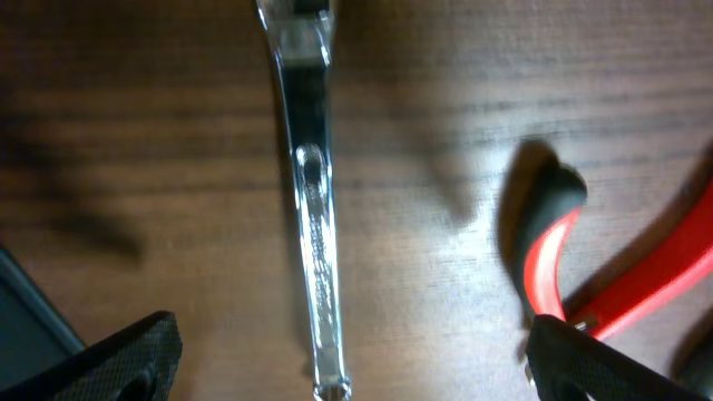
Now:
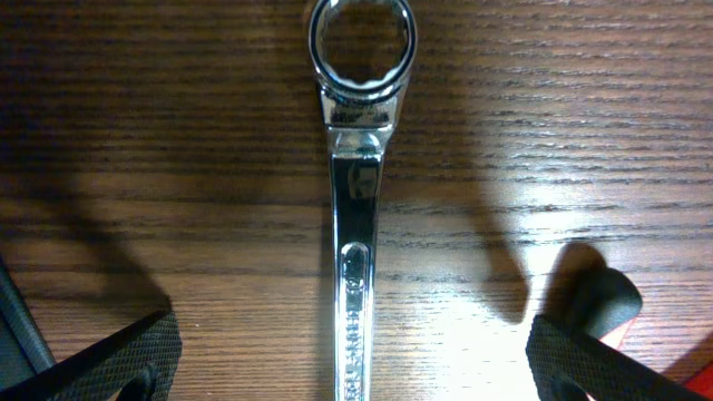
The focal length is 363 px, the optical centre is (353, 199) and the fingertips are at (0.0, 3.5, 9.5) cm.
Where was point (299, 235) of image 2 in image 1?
[255, 148]
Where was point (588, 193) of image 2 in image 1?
[541, 87]
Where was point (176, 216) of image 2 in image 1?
[130, 136]
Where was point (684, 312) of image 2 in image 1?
[630, 204]
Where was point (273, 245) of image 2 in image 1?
[232, 159]
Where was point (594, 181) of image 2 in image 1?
[547, 74]
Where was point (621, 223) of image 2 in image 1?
[573, 117]
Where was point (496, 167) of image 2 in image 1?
[446, 63]
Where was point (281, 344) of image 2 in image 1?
[253, 258]
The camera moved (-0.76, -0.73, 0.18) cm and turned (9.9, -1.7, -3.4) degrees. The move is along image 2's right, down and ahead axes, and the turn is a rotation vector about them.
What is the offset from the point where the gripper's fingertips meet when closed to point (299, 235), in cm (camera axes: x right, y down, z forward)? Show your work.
Same point in image 1: (255, 148)
Lens distortion: small
Without the rotation = (255, 148) rotated by (-9.9, 1.7, 3.4) degrees = (269, 206)
Disparity in x = 269 - 299 = -30 px
Pixels from centre = 269 - 353 = -84 px
Depth = (focal length * move right - pixels from centre * move ahead) / disparity = (363 * (-0.76) - (-84) * 0.18) / (-30) = (-275.88 - (-15.12)) / (-30) = -260.76 / (-30) = 8.7 cm
Right of the camera = (x - centre x) * depth / focal length = (299 - 353) * 8.7 / 363 = -1.3 cm
Down from the camera = (y - centre y) * depth / focal length = (235 - 199) * 8.7 / 363 = 0.9 cm
From the fingertips = (right, down, depth) - fingertips = (-1.3, 0.9, 8.7) - (0.0, 3.5, 9.5) = (-1.3, -2.6, -0.8) cm
Between the fingers? no
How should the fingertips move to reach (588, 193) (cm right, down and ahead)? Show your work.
Same point in image 1: (541, 87)
Lens distortion: small
Without the rotation = (541, 87) rotated by (-9.9, 1.7, 3.4) degrees = (552, 163)
Disparity in x = 552 - 588 = -36 px
Pixels from centre = 552 - 353 = 199 px
Depth = (focal length * move right - pixels from centre * move ahead) / disparity = (363 * (-0.76) - 199 * 0.18) / (-36) = (-275.88 - 35.82) / (-36) = -311.7 / (-36) = 8.7 cm
Right of the camera = (x - centre x) * depth / focal length = (588 - 353) * 8.7 / 363 = 5.6 cm
Down from the camera = (y - centre y) * depth / focal length = (193 - 199) * 8.7 / 363 = -0.1 cm
From the fingertips = (right, down, depth) - fingertips = (5.6, -0.1, 8.7) - (0.0, 3.5, 9.5) = (5.6, -3.6, -0.8) cm
Between the fingers? no
